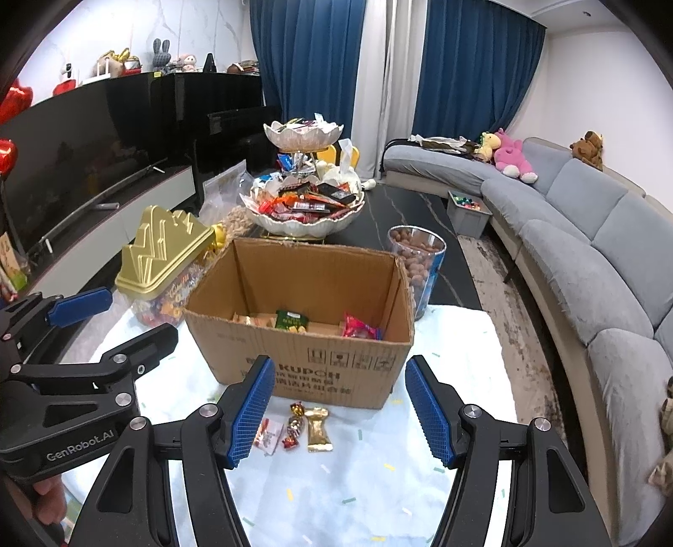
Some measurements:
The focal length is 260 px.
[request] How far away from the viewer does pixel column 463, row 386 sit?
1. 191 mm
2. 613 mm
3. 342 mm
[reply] 3. 342 mm
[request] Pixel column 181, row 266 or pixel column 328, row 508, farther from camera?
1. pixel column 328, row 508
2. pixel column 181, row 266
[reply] 2. pixel column 181, row 266
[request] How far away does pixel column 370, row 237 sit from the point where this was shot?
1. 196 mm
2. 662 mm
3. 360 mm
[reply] 2. 662 mm
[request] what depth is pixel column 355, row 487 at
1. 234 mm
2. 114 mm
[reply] 1. 234 mm
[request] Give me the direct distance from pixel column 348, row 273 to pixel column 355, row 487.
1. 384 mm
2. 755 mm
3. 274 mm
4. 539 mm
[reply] 3. 274 mm
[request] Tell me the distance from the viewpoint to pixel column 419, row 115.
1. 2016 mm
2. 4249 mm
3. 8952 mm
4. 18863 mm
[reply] 1. 2016 mm
